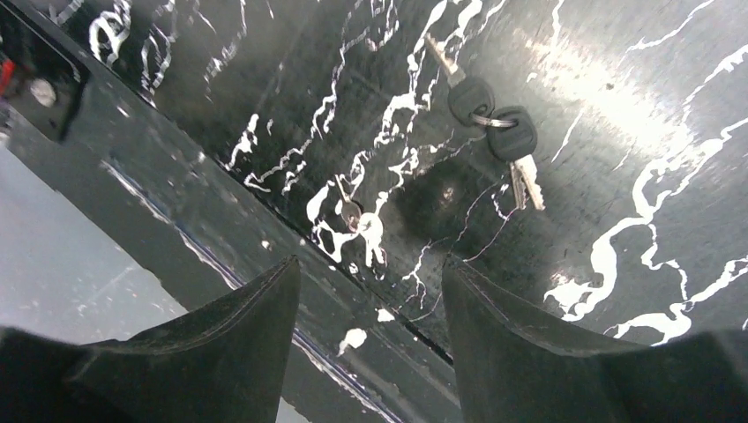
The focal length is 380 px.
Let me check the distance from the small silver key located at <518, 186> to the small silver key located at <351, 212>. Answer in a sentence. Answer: The small silver key located at <518, 186> and the small silver key located at <351, 212> are 10.0 cm apart.
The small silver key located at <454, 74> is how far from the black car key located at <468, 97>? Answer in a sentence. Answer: The Euclidean distance from the black car key located at <468, 97> to the small silver key located at <454, 74> measures 1.5 cm.
